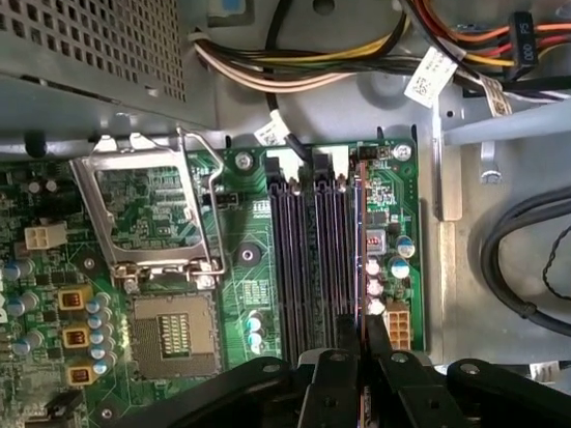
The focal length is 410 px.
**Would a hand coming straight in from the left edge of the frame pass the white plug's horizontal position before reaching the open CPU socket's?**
No

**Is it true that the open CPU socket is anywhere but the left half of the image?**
No

